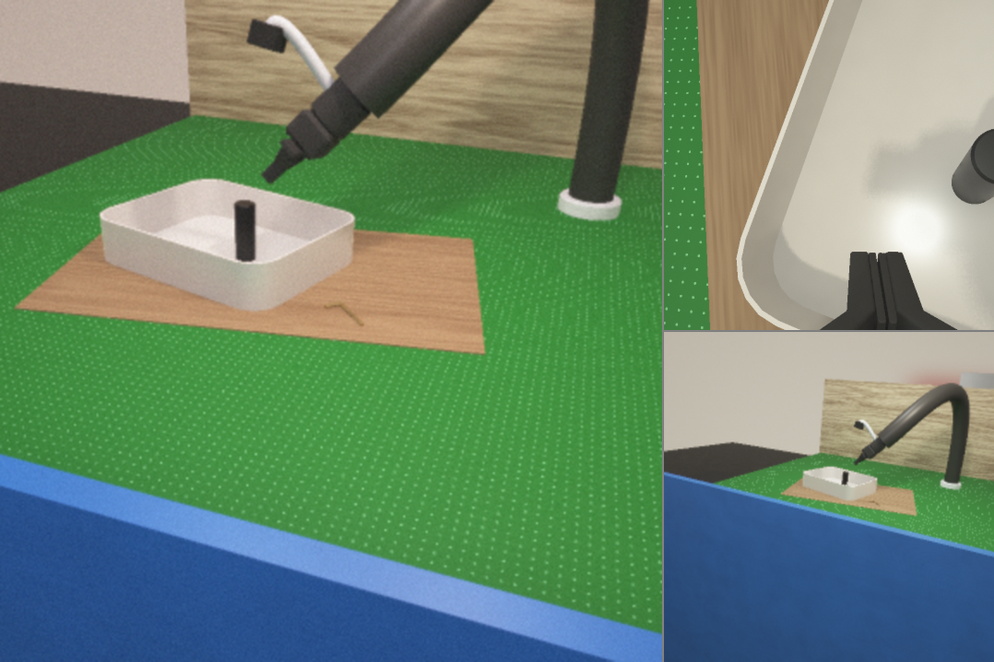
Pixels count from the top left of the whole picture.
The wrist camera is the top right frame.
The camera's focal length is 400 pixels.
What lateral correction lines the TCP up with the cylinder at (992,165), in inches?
Maybe 2.2 inches right.
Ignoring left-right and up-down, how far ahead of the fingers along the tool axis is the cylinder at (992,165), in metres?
0.056 metres.
